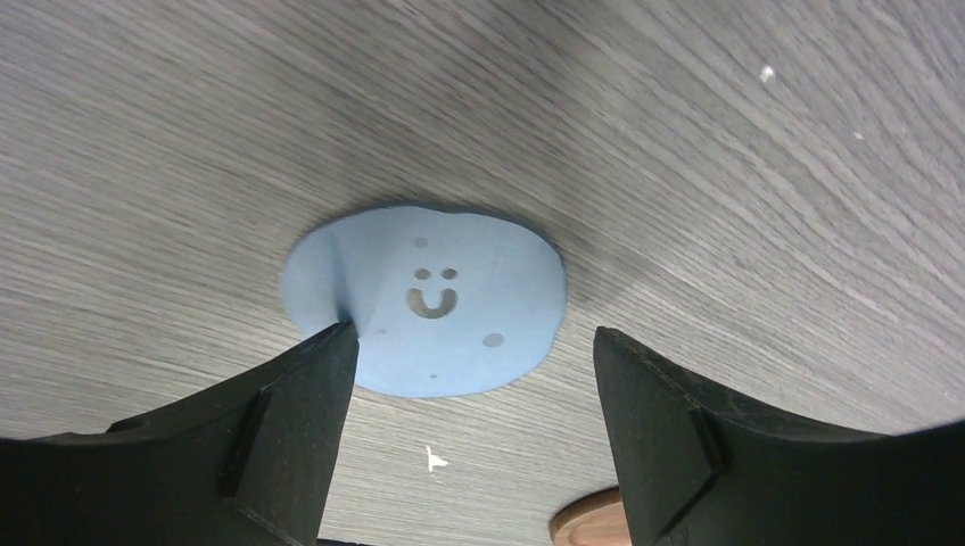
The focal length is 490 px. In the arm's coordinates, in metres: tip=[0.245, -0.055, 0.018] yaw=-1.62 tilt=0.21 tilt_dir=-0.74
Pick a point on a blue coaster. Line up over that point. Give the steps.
Blue coaster: at (444, 281)
Spot straight below the gripper: (469, 317)
Offset right in the image ≈ -0.007 m
Offset up in the image ≈ 0.016 m
Image right, in the arm's axes = (cos(yaw), sin(yaw)) = (cos(-1.62), sin(-1.62)) = (-0.049, -0.999)
Image up, in the arm's axes = (-sin(yaw), cos(yaw)) = (0.999, -0.049)
Move = offset right * image right + offset up * image up = -0.007 * (-0.049, -0.999) + 0.016 * (0.999, -0.049) = (0.016, 0.006) m
New position = tip + move = (0.245, -0.055) + (0.016, 0.006) = (0.261, -0.049) m
Distance to move = sqrt(0.016^2 + 0.006^2) = 0.017 m
Lined up before the move (within 0.02 m)? 0.017 < 0.02, so yes
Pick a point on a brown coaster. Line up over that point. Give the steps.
Brown coaster: at (587, 523)
Spot straight below the gripper: (469, 317)
Offset right in the image ≈ 0.065 m
Offset up in the image ≈ -0.174 m
Image right, in the arm's axes = (cos(yaw), sin(yaw)) = (cos(-1.62), sin(-1.62)) = (-0.049, -0.999)
Image up, in the arm's axes = (-sin(yaw), cos(yaw)) = (0.999, -0.049)
Move = offset right * image right + offset up * image up = 0.065 * (-0.049, -0.999) + (-0.174) * (0.999, -0.049) = (-0.177, -0.056) m
New position = tip + move = (0.245, -0.055) + (-0.177, -0.056) = (0.068, -0.111) m
Distance to move = sqrt((-0.177)^2 + (-0.056)^2) = 0.186 m
Lined up before the move (within 0.02 m)? 0.186 >= 0.02, so no
